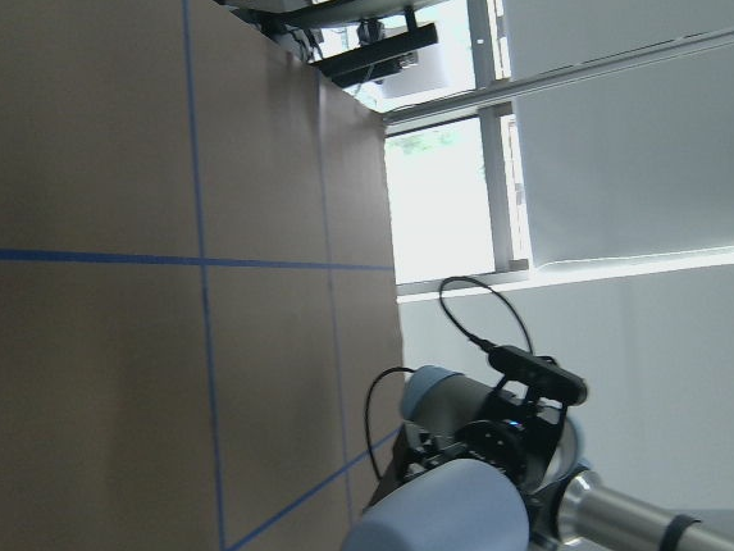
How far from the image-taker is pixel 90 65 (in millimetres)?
670

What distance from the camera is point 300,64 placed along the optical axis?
116.6cm

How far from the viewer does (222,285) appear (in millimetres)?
854

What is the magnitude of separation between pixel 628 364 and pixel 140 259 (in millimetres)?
2178

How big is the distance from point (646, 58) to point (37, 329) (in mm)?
1335

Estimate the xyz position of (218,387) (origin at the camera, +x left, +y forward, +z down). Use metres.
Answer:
(0.205, 0.818, 0.155)

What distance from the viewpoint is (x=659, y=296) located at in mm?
2356

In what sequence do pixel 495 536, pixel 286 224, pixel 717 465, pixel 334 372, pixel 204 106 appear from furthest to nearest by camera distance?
pixel 717 465
pixel 334 372
pixel 286 224
pixel 204 106
pixel 495 536

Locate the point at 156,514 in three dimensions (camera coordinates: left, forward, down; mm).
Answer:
(244, 684, 278)

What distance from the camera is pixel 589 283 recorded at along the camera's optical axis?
8.046ft

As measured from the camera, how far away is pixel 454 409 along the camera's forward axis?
24.88 inches

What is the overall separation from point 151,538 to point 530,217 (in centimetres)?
222.1

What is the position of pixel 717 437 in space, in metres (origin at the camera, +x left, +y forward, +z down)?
(-1.357, 2.290, 0.627)

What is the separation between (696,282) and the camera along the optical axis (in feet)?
7.58

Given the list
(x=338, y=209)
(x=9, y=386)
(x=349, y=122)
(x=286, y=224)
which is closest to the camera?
(x=9, y=386)

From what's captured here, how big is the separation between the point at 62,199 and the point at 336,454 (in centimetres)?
72.0

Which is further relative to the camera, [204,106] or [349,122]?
[349,122]

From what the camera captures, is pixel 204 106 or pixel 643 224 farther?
pixel 643 224

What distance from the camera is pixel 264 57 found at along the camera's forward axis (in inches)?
40.98

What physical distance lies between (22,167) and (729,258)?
2444 millimetres

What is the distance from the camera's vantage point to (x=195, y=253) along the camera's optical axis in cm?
80.6

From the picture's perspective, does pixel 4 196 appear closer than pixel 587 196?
Yes

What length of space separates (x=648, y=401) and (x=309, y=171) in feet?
6.15
